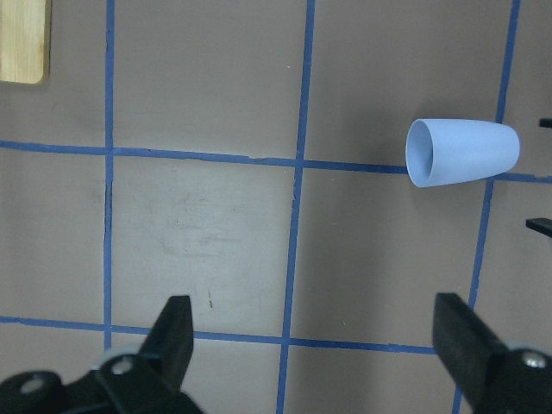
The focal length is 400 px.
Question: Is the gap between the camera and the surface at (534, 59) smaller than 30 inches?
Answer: yes

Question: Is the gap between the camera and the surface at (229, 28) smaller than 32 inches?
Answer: yes

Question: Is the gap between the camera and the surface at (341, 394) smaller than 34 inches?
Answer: yes

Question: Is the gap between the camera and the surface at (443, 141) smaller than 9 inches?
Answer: no

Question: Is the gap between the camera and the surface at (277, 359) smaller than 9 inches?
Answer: no

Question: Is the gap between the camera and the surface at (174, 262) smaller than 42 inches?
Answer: yes

